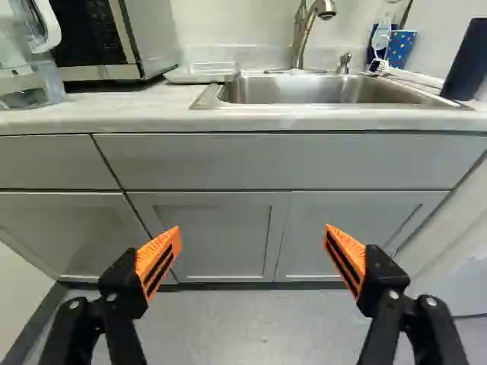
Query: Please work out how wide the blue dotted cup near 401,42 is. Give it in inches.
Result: It's about 3.2 inches across.
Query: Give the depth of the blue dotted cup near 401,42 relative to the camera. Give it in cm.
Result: I'd say 61.8 centimeters.
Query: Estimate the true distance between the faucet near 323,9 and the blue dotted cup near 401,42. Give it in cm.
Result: It comes to 36.3 centimeters.
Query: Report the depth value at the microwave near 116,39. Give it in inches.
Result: Looks like 17.0 inches.
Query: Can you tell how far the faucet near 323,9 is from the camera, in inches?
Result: The camera is 18.8 inches from the faucet near 323,9.
